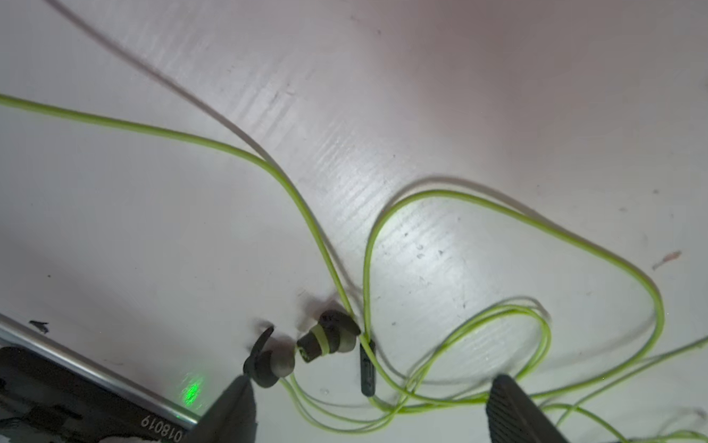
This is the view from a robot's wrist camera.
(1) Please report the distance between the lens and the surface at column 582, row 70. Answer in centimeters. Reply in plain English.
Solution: Relative to the camera, the surface at column 582, row 70 sits at a depth of 9.9 cm.
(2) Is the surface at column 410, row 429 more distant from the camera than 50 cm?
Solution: no
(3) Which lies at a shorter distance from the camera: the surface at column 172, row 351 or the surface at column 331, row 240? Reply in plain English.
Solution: Checking the surface at column 172, row 351 against the surface at column 331, row 240, the one with less depth is the surface at column 331, row 240.
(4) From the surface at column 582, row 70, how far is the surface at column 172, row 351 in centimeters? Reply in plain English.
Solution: Going straight from the surface at column 582, row 70 to the surface at column 172, row 351 covers 20.5 cm.
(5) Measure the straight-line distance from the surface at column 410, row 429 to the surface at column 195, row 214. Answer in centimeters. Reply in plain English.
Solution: The segment joining the surface at column 410, row 429 and the surface at column 195, row 214 has a length of 15.9 cm.
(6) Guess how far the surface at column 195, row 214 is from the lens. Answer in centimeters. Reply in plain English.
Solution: Judging by eye, the surface at column 195, row 214 is 13.8 cm from the camera.
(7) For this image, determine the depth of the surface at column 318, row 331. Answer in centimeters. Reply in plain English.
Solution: The surface at column 318, row 331 has a depth from the camera of 15.5 cm.
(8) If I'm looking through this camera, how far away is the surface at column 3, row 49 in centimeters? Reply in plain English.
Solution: The distance from the camera to the surface at column 3, row 49 comes out to 11.1 cm.
